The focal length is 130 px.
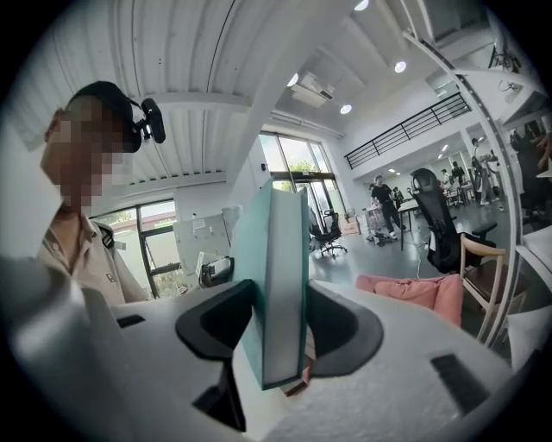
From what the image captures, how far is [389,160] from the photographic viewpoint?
4.35m

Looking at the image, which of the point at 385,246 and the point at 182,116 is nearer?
the point at 182,116

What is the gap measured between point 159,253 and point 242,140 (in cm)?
286.7

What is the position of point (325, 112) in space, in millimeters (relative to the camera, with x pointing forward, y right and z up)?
(4832, 2186, 4798)

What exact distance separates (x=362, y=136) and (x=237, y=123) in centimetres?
639.6

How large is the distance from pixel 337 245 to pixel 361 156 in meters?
4.88

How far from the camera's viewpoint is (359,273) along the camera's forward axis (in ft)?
5.90

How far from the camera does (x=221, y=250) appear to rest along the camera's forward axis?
2.23 metres

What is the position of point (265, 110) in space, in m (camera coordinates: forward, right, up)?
(1.290, -0.153, 1.276)

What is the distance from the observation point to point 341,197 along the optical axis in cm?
557.7

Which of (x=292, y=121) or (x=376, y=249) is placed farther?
(x=292, y=121)

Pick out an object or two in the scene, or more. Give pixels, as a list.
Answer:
- book (277, 284)
- seat (415, 293)

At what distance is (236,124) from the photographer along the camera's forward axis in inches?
61.12

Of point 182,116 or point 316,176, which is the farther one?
point 316,176

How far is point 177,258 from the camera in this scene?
2371mm

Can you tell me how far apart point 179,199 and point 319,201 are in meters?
4.49

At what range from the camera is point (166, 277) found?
7.176 ft

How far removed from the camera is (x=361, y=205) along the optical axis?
593.0 cm
